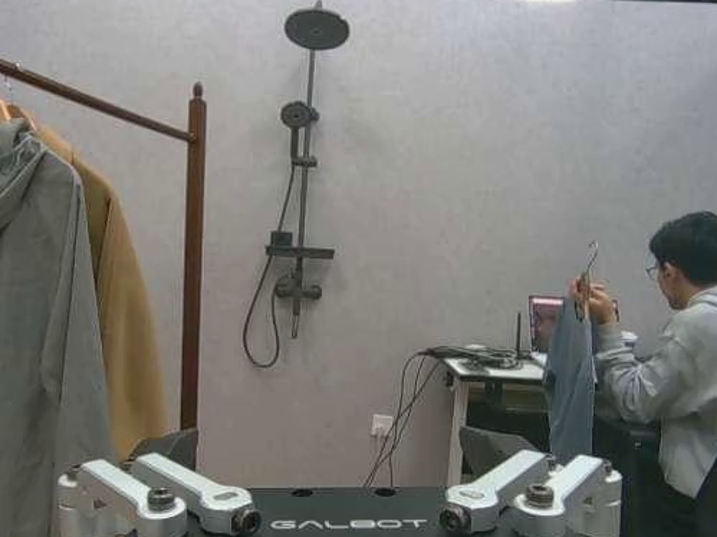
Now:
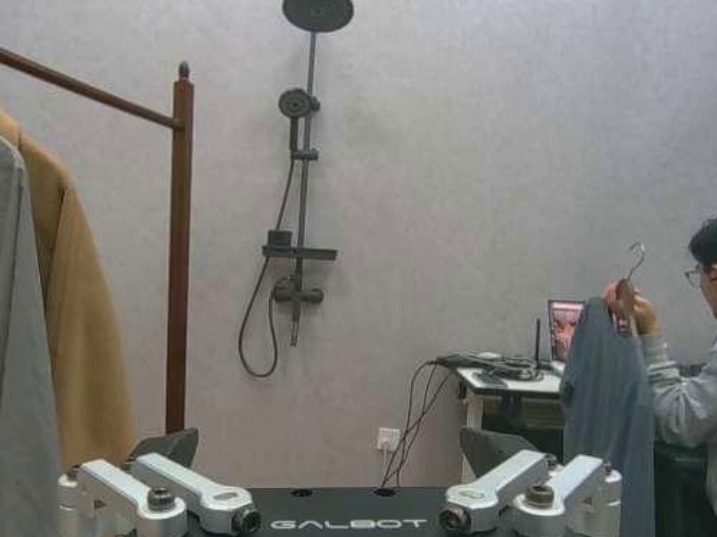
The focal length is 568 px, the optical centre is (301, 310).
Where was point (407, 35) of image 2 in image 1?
[399, 50]
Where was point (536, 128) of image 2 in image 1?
[519, 137]
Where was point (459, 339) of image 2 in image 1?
[446, 331]
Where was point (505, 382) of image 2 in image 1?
[487, 370]
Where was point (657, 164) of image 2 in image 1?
[630, 170]
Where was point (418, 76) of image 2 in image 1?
[410, 89]
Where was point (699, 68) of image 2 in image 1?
[667, 81]
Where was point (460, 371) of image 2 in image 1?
[447, 360]
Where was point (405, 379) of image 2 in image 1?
[398, 369]
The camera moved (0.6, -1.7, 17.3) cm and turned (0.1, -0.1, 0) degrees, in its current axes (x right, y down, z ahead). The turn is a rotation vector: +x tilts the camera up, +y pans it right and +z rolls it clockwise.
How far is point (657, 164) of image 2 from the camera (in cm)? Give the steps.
Match in image 1: (630, 170)
Lens distortion: small
With the camera's turn undone = (630, 170) rotated by (-0.1, 0.1, 0) degrees = (631, 171)
Parallax in x = 631 − 657 = -26 px
Pixels from centre = 631 − 301 = 330 px
Depth = (focal length × move right − pixels from centre × move ahead) / parallax = (568 × 0.6 − 330 × 17.3) / (-26) = (340.8 − 5709) / (-26) = -5368.2 / (-26) = 206.5 cm
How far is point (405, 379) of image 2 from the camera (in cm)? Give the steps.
Match in image 1: (398, 369)
Lens distortion: small
With the camera's turn undone = (398, 369) rotated by (-0.1, 0.1, 0) degrees = (399, 370)
Parallax in y = 370 − 379 = -9 px, too small to triangulate
Estimated depth ≈ 222.3 cm
